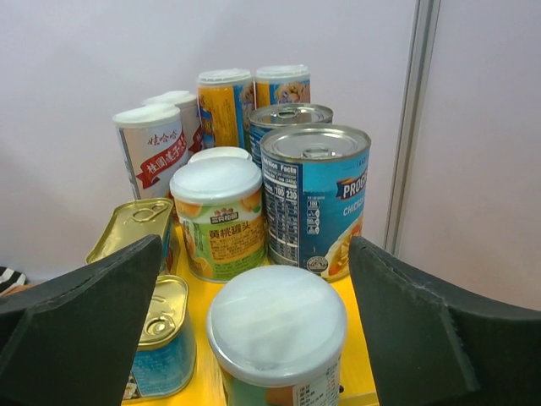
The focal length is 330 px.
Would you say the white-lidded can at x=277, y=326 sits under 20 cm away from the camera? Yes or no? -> yes
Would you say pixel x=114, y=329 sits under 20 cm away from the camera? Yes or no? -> yes
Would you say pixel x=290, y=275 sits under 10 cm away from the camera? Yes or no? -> no
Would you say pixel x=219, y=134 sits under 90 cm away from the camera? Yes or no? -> yes
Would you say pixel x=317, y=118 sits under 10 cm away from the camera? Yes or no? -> no
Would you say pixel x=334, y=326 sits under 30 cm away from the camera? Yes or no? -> yes
